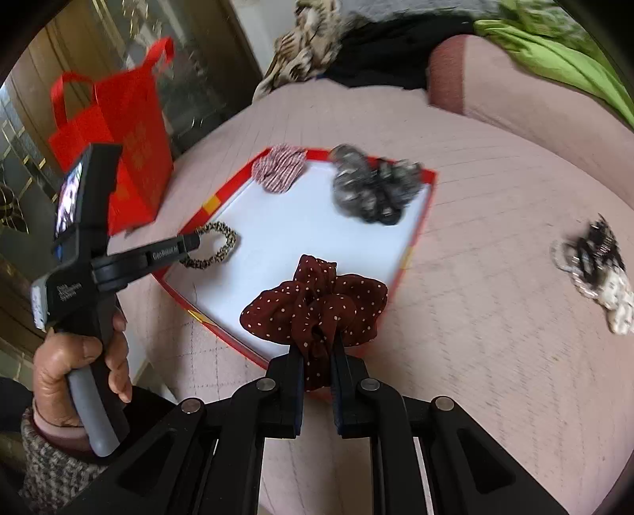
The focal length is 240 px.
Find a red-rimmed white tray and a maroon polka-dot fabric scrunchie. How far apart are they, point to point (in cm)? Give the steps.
Red-rimmed white tray: at (291, 224), depth ≈ 27.2 cm
Maroon polka-dot fabric scrunchie: at (302, 313), depth ≈ 11.9 cm
Difference in the image plane ≈ 7.8 cm
Depth difference = 27.2 - 11.9 = 15.3 cm
Straight-line distance = √(difference in the image plane² + depth difference²) = √(7.8² + 15.3²) = 17.2 cm
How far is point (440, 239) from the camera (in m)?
0.224
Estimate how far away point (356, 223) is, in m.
0.250
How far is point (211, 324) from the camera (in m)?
0.210
